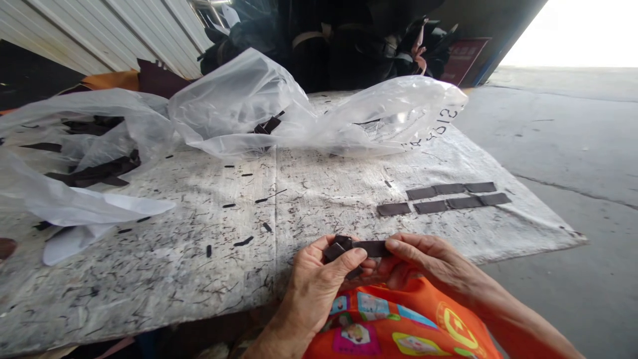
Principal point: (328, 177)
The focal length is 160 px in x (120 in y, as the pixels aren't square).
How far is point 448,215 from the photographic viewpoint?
0.254m

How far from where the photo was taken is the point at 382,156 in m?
0.329

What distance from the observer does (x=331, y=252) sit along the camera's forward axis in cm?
19.4

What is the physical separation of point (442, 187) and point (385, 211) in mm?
129

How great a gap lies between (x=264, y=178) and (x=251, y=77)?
21.8 cm

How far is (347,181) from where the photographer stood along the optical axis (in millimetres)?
290

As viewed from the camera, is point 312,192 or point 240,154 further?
point 240,154

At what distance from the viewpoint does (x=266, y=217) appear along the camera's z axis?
0.823 feet

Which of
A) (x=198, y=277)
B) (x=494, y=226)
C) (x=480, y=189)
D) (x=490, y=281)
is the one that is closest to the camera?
(x=490, y=281)

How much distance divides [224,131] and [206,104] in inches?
2.81

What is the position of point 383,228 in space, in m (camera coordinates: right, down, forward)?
(0.085, 0.104, 0.241)

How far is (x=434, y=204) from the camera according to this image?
26.3 centimetres

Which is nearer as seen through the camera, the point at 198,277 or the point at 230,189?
the point at 198,277

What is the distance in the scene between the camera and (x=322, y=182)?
11.51 inches

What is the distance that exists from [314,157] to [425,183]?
22.4 centimetres

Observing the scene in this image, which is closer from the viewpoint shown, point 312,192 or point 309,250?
point 309,250

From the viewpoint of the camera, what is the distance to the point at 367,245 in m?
0.191

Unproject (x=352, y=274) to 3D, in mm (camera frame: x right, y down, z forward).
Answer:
(28, 150, 181)

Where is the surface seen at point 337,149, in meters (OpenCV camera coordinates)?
(0.019, -0.075, 0.312)

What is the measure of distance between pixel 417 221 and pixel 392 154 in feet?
0.584

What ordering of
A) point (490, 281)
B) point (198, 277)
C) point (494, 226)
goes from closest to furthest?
point (490, 281) < point (198, 277) < point (494, 226)

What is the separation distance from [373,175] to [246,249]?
0.848ft

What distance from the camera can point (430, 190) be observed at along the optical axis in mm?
278
